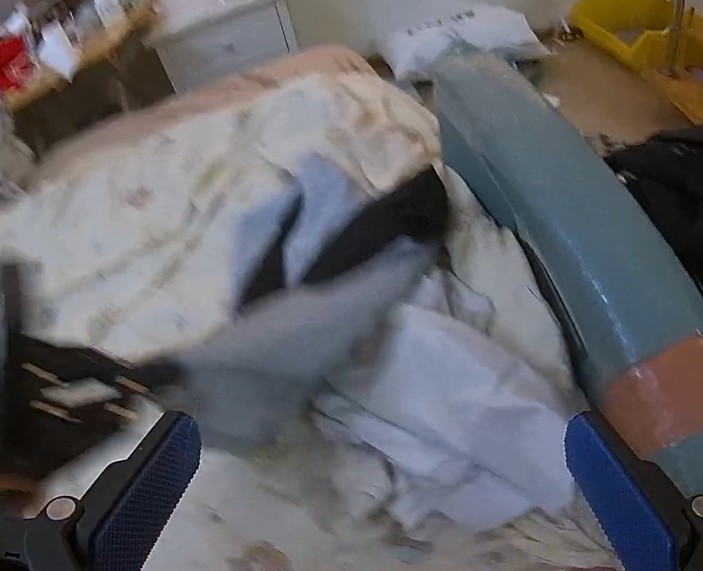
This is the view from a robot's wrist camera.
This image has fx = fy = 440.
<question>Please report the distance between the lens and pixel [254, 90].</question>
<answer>38.1 in</answer>
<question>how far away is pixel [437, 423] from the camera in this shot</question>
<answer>15.2 in</answer>
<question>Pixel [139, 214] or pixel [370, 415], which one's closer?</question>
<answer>pixel [370, 415]</answer>
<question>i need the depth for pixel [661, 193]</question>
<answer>13.5 in</answer>
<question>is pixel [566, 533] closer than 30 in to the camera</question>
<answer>yes</answer>
